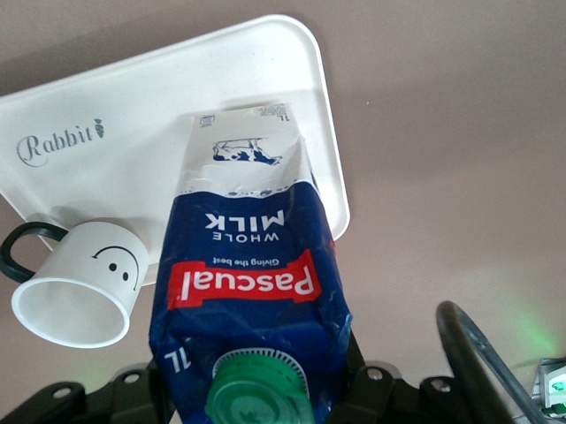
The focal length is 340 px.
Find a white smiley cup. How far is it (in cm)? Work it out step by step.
Position in the image: (77, 300)
Opposite edges: (74, 227), (74, 346)
Apparent size = 346 - 227 = 119 px
Actual size: about 11.2 cm
Distance = focal length * actual size / apparent size = 340 * 11.2 / 119 = 32.0 cm
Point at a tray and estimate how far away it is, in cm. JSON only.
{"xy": [93, 140], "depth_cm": 29.6}
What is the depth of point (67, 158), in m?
0.30
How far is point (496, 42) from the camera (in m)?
0.27
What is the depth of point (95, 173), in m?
0.31
